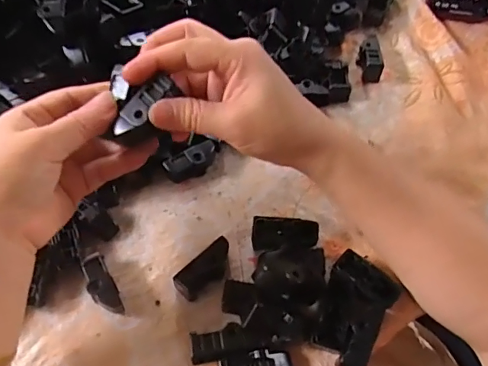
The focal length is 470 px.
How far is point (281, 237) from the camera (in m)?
0.349
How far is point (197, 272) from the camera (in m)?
0.333
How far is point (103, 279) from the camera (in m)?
0.326
